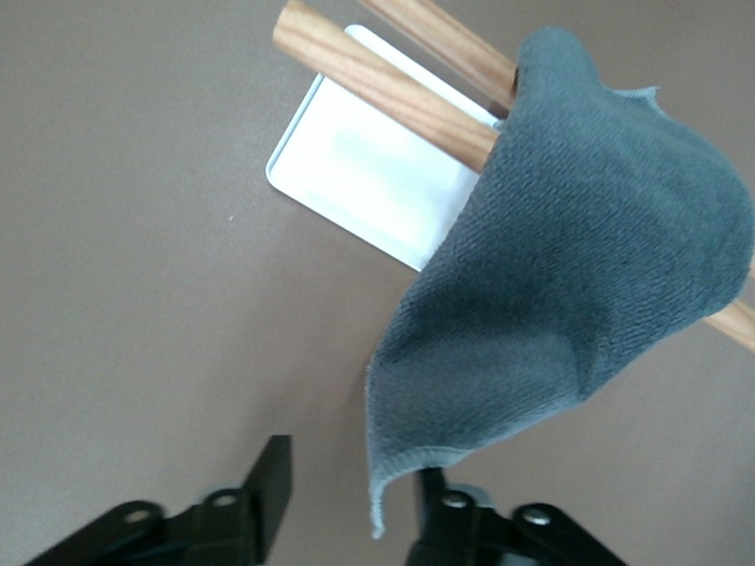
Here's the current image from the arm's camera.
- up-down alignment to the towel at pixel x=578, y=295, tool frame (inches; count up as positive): +2.4
